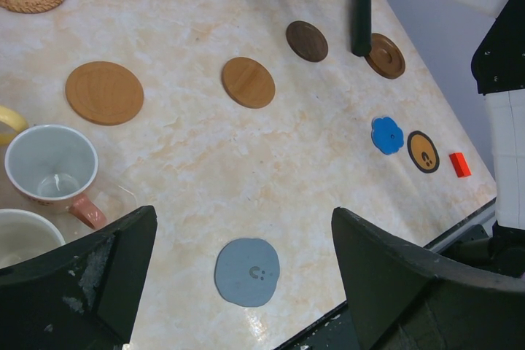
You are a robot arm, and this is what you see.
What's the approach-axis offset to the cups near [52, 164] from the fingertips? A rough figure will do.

0.13 meters

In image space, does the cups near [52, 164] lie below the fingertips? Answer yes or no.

no

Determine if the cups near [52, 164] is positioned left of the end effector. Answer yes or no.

yes

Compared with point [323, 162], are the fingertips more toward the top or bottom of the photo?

bottom

